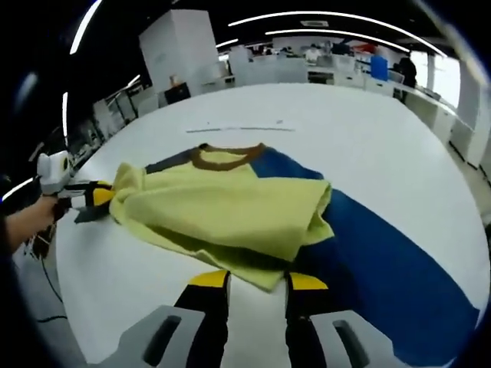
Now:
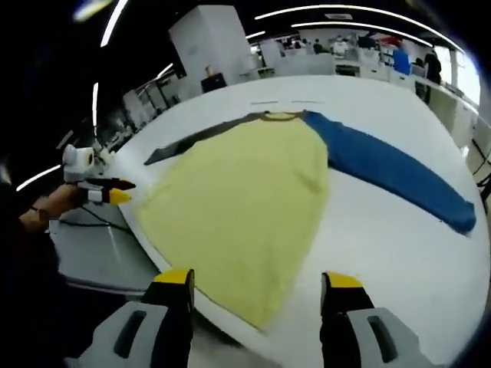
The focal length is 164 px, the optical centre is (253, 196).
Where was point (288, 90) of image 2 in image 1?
[242, 107]
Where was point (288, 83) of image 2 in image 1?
[247, 95]
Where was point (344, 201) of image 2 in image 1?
out of view
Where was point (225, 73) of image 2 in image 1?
[190, 83]
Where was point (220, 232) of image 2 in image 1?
out of view
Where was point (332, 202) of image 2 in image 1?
out of view
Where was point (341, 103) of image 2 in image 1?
[321, 131]
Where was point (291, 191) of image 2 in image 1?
out of view
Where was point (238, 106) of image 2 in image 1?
[173, 136]
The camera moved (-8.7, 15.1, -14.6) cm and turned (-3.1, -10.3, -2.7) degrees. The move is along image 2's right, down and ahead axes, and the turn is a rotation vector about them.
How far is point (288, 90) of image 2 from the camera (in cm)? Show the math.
Same point in image 1: (242, 107)
Lens distortion: too large to triangulate
Depth by eye: about 57.0 cm
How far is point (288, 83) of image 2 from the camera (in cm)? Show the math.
Same point in image 1: (247, 95)
Lens distortion: too large to triangulate
Depth by eye: about 67.8 cm
